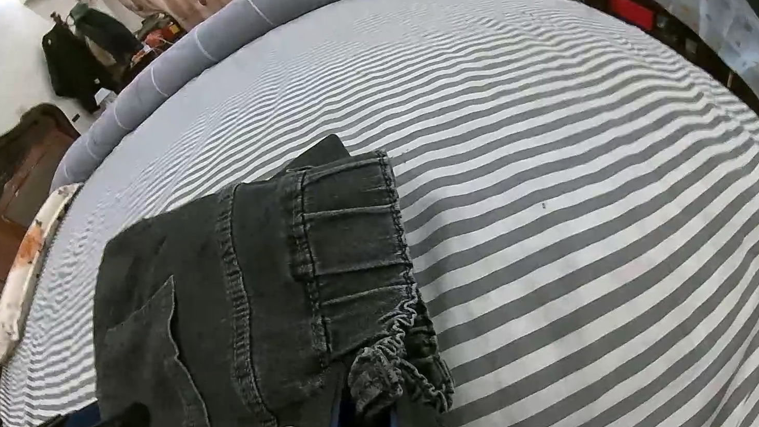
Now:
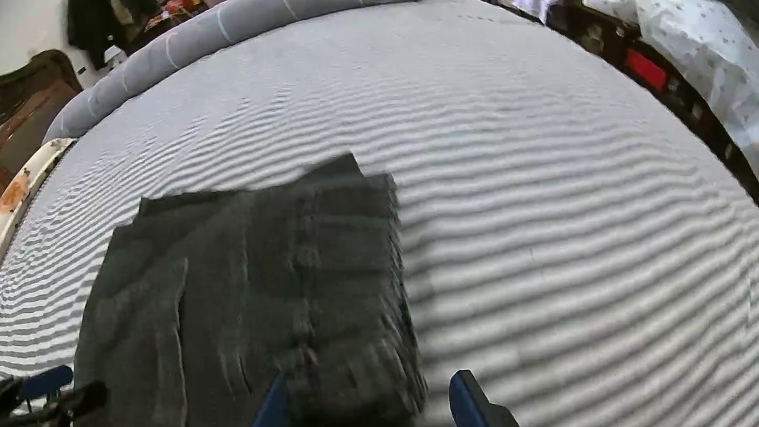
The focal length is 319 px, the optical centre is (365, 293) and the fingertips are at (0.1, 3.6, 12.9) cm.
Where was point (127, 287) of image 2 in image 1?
[130, 313]
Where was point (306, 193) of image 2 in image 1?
[289, 182]
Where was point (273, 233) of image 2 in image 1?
[262, 230]
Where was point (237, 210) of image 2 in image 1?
[219, 214]
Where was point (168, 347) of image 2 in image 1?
[178, 374]
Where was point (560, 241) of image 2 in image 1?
[572, 185]
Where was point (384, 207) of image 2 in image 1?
[376, 181]
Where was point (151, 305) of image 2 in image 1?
[154, 330]
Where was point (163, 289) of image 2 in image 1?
[158, 314]
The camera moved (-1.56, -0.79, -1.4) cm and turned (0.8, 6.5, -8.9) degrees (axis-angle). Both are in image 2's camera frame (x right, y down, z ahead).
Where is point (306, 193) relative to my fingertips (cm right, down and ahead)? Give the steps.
Match in image 1: (289, 182)
Lens distortion: small
Corrected for the turn = (289, 182) rotated by (-0.8, -6.5, 8.9) degrees = (269, 170)
Shift in x = 269 - 306 = -37 px
Pixels from centre = 269 - 365 = -96 px
Depth = (focal length * move right - pixels from centre * move ahead) / shift = (319 * (-1.56) - (-96) * (-1.4)) / (-37) = (-497.64 - 134.4) / (-37) = -632.04 / (-37) = 17.1 cm
Right of the camera: about -3.3 cm
Down from the camera: about -5.7 cm
Offset = (right, down, depth) - fingertips = (-3.3, -5.7, 17.1) - (0.1, 3.6, 12.9) = (-3.4, -9.3, 4.2) cm
Between the fingers? no
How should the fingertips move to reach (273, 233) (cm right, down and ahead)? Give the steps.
Match in image 1: (262, 230)
Lens distortion: small
Corrected for the turn = (262, 230) rotated by (-0.8, -6.5, 8.9) degrees = (232, 213)
Shift in x = 232 - 273 = -41 px
Pixels from centre = 232 - 365 = -133 px
Depth = (focal length * move right - pixels from centre * move ahead) / shift = (319 * (-1.56) - (-133) * (-1.4)) / (-41) = (-497.64 - 186.2) / (-41) = -683.84 / (-41) = 16.7 cm
Right of the camera: about -5.0 cm
Down from the camera: about -3.3 cm
Offset = (right, down, depth) - fingertips = (-5.0, -3.3, 16.7) - (0.1, 3.6, 12.9) = (-5.1, -6.9, 3.8) cm
Between the fingers? no
